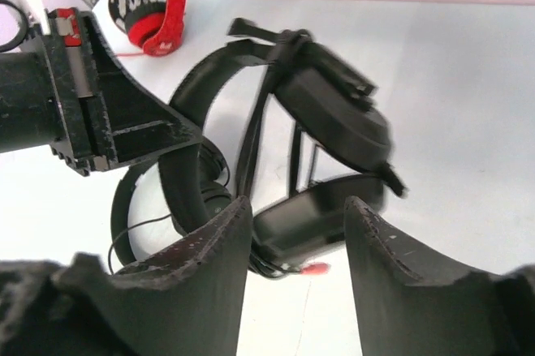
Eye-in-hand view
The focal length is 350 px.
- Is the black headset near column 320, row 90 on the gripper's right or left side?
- Pretty sure it's right.
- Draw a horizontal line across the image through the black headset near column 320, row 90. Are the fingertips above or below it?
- The fingertips appear below the black headset near column 320, row 90 in the image.
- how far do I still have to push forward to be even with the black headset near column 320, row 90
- It's 0.076 m.
